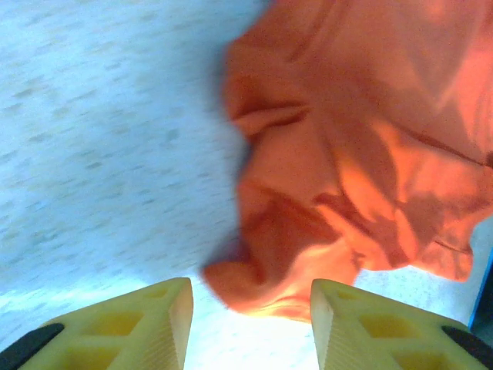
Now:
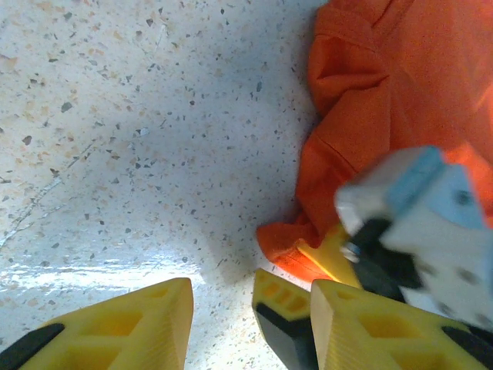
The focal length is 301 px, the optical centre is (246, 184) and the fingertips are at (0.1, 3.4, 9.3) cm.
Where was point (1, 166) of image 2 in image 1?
out of view
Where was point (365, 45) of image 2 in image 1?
[281, 79]
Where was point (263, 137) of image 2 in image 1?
[188, 183]
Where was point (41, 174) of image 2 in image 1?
out of view
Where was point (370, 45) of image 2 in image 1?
[288, 78]
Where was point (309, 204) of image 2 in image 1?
[255, 240]
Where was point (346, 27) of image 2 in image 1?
[257, 64]
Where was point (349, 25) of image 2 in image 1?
[261, 61]
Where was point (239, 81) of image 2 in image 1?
[146, 133]
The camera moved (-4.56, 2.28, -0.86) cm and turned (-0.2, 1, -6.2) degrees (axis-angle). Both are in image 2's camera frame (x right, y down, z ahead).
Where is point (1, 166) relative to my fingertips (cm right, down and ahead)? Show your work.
Match in image 1: out of view, so can't triangulate
Depth by eye ≈ 11.0 cm
Right of the camera ≈ -9.1 cm
Down from the camera ≈ -0.7 cm
From the fingertips = (right, down, depth) - fingertips = (-9.1, -0.7, 11.0) - (0.1, 3.4, 9.3) = (-9.2, -4.1, 1.7) cm
Between the fingers? no
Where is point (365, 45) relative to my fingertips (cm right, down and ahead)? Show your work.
Match in image 1: (281, 79)
Lens distortion: small
With the camera's turn undone = (281, 79) rotated by (0.2, -1, 6.2) degrees = (287, 82)
Disparity in x = 287 - 365 = -78 px
Pixels from centre = 287 - 246 = 41 px
Depth = (focal length · move right - pixels from centre · move ahead) / disparity = (301 · (-4.56) - 41 · (-0.86)) / (-78) = (-1372.56 - (-35.26)) / (-78) = -1337.3 / (-78) = 17.1 cm
Right of the camera = (x - centre x) · depth / focal length = (365 - 246) · 17.1 / 301 = 6.8 cm
Down from the camera = (y - centre y) · depth / focal length = (45 - 184) · 17.1 / 301 = -7.9 cm
From the fingertips = (right, down, depth) - fingertips = (6.8, -7.9, 17.1) - (0.1, 3.4, 9.3) = (6.7, -11.3, 7.8) cm
Between the fingers? no
